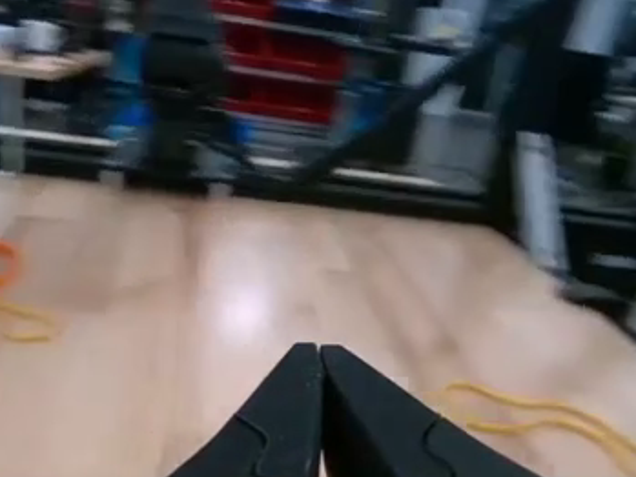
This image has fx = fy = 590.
- Camera-to-pixel <217, 294> range in mm?
- Pixel <217, 294> sits about 406 mm away.
- What's the distance from my viewpoint to pixel <365, 215> in mm?
- I'd estimate 632 mm.
- Tell me the distance from the viewpoint to pixel <215, 213>. Give it in mm.
- Close to 556 mm.
- From this vantage point, how far off is pixel <451, 368> in mm?
- It's roughly 368 mm from the lens.
- What is the true 3D distance from pixel <210, 459> to pixel <365, 215> in mm?
- It comes to 574 mm.
- Estimate the distance from the camera to pixel <84, 33>. Give it in mm.
- Its depth is about 2402 mm.
- Please give distance of pixel <451, 368> from pixel <215, 213>. Give it in mm.
- 279 mm
